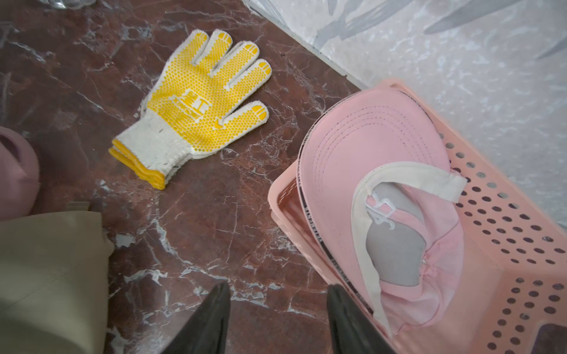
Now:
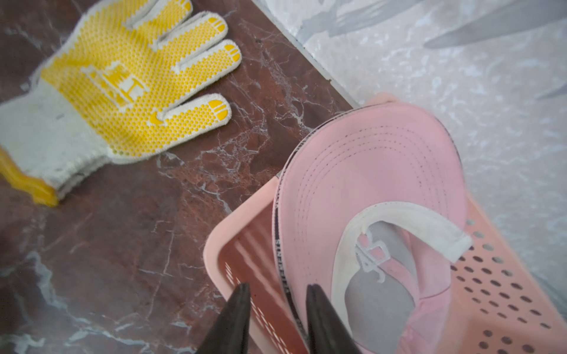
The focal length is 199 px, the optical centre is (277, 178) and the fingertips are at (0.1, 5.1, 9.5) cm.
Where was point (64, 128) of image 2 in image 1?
[164, 137]
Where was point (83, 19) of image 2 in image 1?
[166, 64]
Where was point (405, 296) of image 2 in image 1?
[415, 235]
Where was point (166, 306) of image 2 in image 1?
[238, 254]
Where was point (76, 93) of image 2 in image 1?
[167, 114]
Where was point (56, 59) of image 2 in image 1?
[153, 94]
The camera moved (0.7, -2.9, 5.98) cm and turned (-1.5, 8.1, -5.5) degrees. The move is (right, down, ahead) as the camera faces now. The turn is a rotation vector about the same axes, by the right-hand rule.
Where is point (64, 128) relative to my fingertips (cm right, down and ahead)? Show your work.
Same point in image 1: (164, 137)
Lens distortion: small
With the camera's turn undone = (164, 137) rotated by (1.5, -8.1, 5.5) degrees = (128, 114)
Disparity in x = 128 - 64 = 64 px
Pixels from centre = 128 - 277 = -149 px
Depth = (focal length * move right - pixels from centre * move ahead) / disparity = (199 * 0.7 - (-149) * 5.98) / 64 = (139.3 - (-891.02)) / 64 = 1030.32 / 64 = 16.1 cm
Right of the camera ≈ -17.2 cm
Down from the camera ≈ -3.8 cm
Offset = (right, down, depth) - fingertips = (-17.2, -3.8, 16.1) - (0.1, 5.1, 9.5) = (-17.3, -8.9, 6.6) cm
Between the fingers? no
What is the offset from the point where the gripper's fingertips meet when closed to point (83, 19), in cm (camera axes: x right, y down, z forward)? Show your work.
Same point in image 1: (166, 64)
Lens distortion: small
With the camera's turn undone = (166, 64) rotated by (1.5, -8.1, 5.5) degrees = (137, 33)
Disparity in x = 137 - 83 = 54 px
Pixels from centre = 137 - 277 = -140 px
Depth = (focal length * move right - pixels from centre * move ahead) / disparity = (199 * 0.7 - (-140) * 5.98) / 54 = (139.3 - (-837.2)) / 54 = 976.5 / 54 = 18.1 cm
Right of the camera ≈ -17.7 cm
Down from the camera ≈ -13.5 cm
Offset = (right, down, depth) - fingertips = (-17.7, -13.5, 18.1) - (0.1, 5.1, 9.5) = (-17.8, -18.6, 8.6) cm
Between the fingers? no
